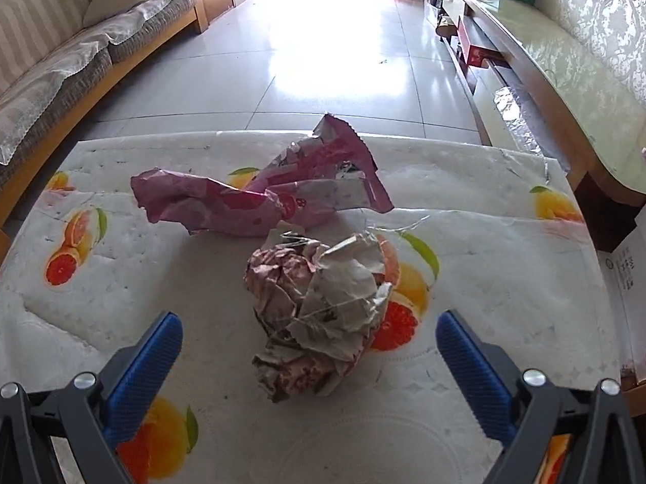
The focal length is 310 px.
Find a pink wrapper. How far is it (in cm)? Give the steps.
Position in the image: (327, 172)
Endpoints: (171, 221), (372, 158)
Size in the image = √((372 - 171)² + (221 - 158)²) = 211 px
Real size ≈ 13.0 cm
Distance = focal length · real size / size in the image = 310 · 13.0 / 211 = 19.1 cm
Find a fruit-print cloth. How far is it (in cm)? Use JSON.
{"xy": [358, 476], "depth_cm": 11.3}
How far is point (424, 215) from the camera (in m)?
0.201
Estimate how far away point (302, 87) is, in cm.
115.4
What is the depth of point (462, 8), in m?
0.934
